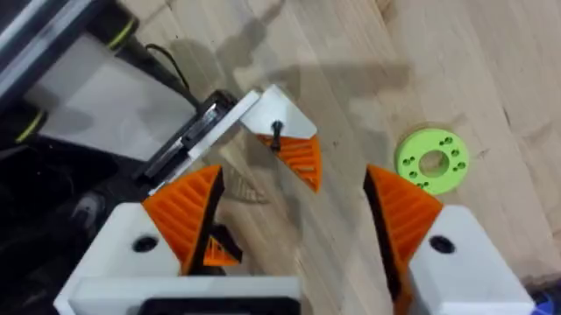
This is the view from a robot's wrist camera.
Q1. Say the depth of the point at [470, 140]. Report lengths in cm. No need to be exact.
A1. About 42 centimeters.

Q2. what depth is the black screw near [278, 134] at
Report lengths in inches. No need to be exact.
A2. About 10 inches.

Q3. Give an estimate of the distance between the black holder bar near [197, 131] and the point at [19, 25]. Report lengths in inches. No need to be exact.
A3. About 5 inches.

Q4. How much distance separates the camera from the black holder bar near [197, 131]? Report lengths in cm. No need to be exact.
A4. About 24 centimeters.

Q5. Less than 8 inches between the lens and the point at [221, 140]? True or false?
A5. False.

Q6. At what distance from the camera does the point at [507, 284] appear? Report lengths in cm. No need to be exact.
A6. About 10 centimeters.

